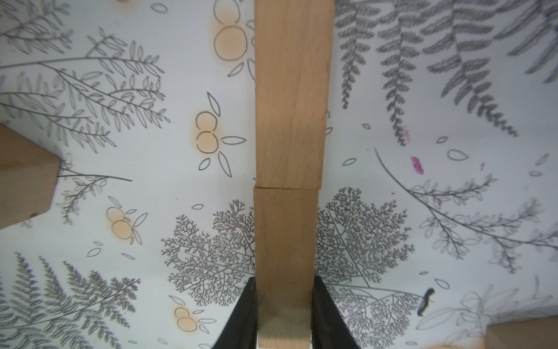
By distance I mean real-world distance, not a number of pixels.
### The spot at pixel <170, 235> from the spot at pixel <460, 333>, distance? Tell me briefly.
That's roughly 15.7 cm.

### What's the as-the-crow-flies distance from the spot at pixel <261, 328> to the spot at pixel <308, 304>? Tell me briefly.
They're about 2.4 cm apart.

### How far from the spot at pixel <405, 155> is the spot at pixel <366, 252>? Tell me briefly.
My estimate is 4.5 cm.

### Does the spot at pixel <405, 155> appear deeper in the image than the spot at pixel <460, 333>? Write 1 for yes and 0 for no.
0

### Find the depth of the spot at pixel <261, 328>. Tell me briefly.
The camera is 8.6 cm from the spot at pixel <261, 328>.

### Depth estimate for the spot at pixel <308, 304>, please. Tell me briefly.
Around 8.4 cm.

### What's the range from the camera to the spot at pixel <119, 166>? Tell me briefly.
Roughly 8.9 cm.

